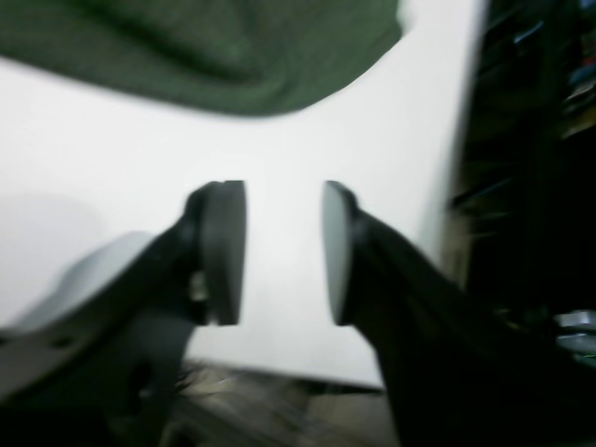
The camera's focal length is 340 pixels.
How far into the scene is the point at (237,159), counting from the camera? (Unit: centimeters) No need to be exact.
17
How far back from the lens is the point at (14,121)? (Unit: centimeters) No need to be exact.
10
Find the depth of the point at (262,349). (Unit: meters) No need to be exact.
0.18
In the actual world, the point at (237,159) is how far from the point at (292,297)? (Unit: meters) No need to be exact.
0.09
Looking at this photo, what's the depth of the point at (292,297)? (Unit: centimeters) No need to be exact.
20
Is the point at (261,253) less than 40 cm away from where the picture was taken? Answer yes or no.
yes
